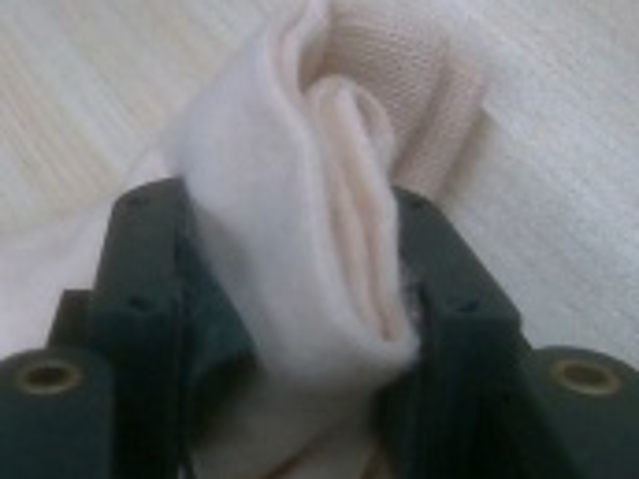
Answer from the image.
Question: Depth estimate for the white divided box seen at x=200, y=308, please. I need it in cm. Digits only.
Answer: not in this picture

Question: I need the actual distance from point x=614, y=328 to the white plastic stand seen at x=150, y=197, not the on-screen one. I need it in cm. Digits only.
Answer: can't see any white plastic stand

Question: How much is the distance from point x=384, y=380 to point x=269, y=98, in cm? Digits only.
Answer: 3.4

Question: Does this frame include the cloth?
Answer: yes

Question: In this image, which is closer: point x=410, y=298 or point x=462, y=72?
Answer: point x=410, y=298

